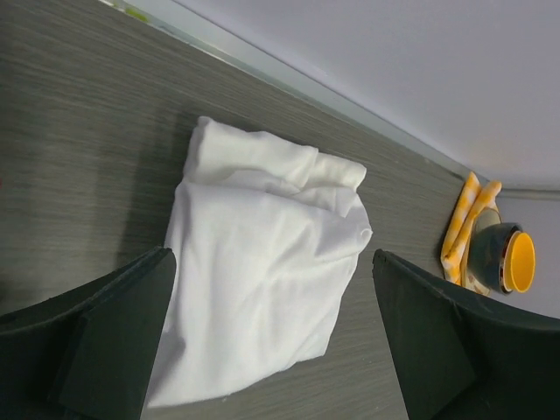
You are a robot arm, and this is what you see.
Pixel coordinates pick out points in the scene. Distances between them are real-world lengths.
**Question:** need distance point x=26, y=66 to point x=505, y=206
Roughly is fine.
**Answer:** 37 inches

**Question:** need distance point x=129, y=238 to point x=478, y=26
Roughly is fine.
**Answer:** 13 inches

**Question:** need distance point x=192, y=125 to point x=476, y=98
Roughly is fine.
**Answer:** 12 inches

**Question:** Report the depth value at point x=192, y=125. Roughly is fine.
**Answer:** 12 inches

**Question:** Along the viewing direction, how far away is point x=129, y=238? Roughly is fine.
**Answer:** 11 inches

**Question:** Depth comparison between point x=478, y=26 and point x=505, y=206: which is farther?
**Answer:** point x=505, y=206

